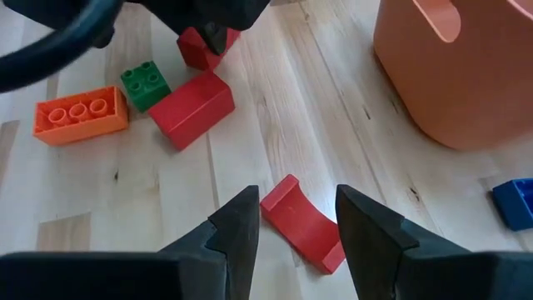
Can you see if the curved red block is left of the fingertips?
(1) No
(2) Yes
1
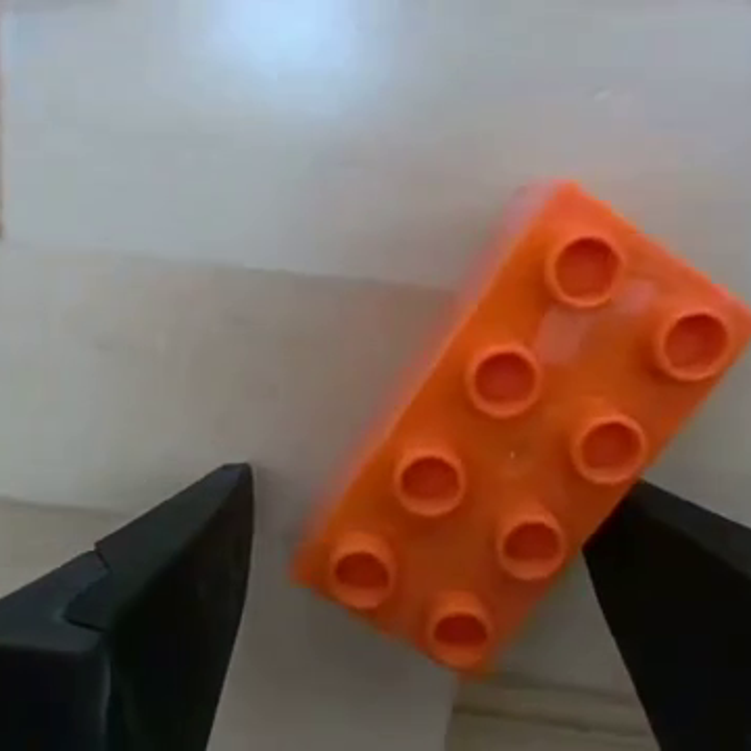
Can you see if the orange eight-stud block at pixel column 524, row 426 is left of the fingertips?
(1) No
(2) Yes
1
